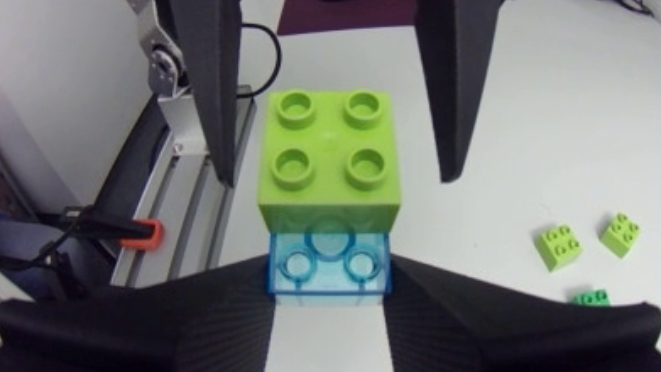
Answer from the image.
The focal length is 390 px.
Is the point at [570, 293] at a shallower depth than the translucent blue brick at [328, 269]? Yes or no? No.
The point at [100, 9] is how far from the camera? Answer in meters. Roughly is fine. 1.24 m.
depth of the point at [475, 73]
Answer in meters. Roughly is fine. 0.11 m.
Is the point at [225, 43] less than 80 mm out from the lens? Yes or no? No.
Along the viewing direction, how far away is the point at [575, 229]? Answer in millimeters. 315 mm.
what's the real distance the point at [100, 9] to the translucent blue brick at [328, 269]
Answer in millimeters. 1646 mm.
